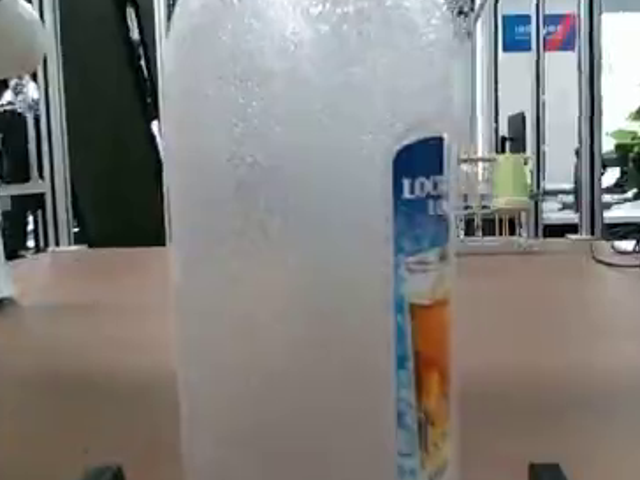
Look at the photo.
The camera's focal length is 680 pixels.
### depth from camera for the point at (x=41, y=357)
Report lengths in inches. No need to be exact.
Roughly 25 inches.

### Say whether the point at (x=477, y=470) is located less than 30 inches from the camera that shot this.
yes

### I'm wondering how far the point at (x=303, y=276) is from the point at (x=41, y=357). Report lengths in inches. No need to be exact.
That's roughly 21 inches.

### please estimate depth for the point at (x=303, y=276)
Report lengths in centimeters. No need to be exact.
Roughly 18 centimeters.

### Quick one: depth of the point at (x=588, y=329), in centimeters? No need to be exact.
The camera is 66 centimeters from the point at (x=588, y=329).

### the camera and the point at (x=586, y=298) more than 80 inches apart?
no

